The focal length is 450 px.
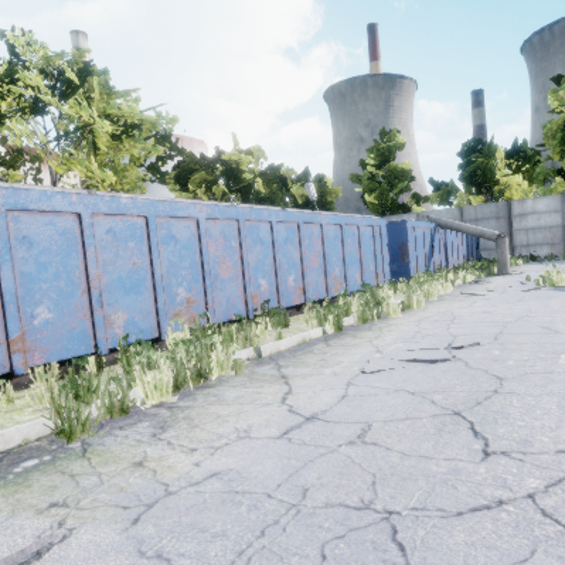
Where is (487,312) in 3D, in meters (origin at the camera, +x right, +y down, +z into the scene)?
(3.77, 0.55, 7.86)

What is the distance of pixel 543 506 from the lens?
196 cm

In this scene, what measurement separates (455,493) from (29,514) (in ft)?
7.42

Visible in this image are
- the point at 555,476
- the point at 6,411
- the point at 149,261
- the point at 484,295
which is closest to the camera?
the point at 555,476

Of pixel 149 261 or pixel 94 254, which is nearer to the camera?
pixel 94 254

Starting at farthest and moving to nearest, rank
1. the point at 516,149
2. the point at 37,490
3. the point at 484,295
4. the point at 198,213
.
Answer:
the point at 516,149
the point at 484,295
the point at 198,213
the point at 37,490

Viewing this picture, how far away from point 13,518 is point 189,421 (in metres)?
1.41

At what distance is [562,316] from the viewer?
6660 millimetres

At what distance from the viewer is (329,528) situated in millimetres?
2051

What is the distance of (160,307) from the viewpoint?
23.1 feet

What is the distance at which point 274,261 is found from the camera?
30.8 ft

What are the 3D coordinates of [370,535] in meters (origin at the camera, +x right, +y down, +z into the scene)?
(0.39, 1.12, 1.95)

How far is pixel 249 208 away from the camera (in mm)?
8793

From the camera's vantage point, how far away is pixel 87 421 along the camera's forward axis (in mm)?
3727

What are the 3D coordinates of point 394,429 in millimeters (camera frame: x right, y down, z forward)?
(793, 1035, 3085)

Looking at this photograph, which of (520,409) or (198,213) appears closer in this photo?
(520,409)

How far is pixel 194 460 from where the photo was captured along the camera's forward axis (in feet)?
9.89

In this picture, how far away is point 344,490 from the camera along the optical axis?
2.37m

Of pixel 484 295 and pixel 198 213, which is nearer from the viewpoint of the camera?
pixel 198 213

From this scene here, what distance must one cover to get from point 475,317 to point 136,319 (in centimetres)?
538

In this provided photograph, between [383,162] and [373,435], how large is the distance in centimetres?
3130

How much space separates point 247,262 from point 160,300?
2077 millimetres

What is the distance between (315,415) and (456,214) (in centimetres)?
2711
